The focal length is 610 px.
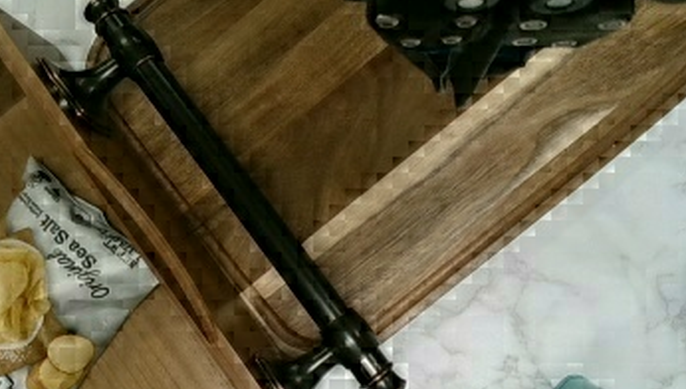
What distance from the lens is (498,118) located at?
17.28 inches

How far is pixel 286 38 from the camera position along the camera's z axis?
45.7 cm

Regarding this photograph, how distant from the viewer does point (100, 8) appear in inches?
15.50

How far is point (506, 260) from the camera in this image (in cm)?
43.1

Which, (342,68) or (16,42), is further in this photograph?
(342,68)

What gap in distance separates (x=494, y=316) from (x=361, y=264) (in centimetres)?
9.8

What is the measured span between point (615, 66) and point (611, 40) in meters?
0.019

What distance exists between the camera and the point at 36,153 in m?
0.448

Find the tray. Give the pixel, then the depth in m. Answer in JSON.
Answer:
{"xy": [457, 195], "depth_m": 0.433}

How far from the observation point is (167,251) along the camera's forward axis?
359mm

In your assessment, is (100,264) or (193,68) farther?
(193,68)

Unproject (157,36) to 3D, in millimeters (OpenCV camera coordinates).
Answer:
(-142, -120, 466)

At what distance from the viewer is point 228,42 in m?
0.460

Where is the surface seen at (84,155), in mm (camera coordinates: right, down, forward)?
(-154, -23, 363)

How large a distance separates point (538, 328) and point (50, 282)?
0.325 meters

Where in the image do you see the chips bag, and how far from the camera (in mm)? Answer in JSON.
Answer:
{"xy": [8, 334], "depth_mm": 389}

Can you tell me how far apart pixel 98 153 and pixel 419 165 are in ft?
0.705

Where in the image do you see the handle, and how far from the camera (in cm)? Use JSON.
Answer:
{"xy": [238, 199], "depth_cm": 37.5}

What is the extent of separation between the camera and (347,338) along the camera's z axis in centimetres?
35.7

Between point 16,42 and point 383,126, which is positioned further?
point 383,126
